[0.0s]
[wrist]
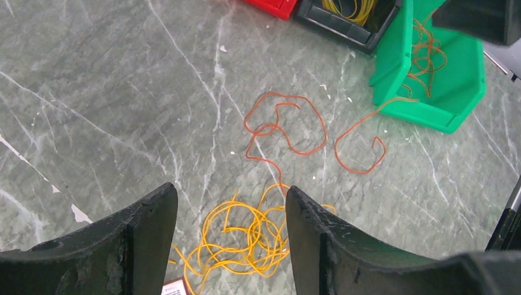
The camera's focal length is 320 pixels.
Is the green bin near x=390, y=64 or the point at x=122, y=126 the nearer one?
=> The point at x=122, y=126
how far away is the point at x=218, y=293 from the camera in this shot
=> Approx. 0.334 m
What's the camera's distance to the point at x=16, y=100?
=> Approx. 0.327 m
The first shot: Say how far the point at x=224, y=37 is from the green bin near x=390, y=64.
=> Approx. 0.222 m
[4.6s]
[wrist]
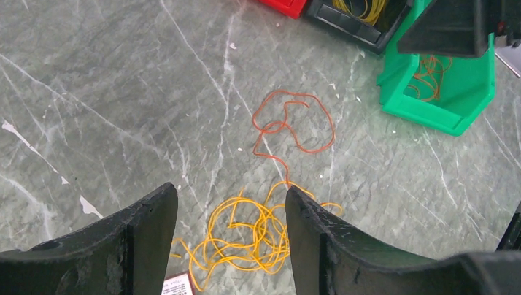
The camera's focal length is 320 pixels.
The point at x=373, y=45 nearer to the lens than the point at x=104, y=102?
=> No
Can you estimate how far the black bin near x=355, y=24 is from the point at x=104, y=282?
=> Approx. 0.441 m
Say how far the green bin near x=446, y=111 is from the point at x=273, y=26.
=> Approx. 0.257 m
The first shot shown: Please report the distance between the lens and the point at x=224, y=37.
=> Approx. 0.420 m
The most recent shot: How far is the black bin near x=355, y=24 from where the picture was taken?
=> Approx. 0.430 m
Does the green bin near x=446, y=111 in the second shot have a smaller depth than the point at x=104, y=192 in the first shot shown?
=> No
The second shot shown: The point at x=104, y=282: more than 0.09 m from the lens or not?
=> No
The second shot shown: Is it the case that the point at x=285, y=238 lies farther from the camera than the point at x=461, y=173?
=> No
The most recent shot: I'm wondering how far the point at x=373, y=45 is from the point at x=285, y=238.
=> Approx. 0.286 m
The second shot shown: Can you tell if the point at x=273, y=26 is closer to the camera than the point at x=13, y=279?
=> No
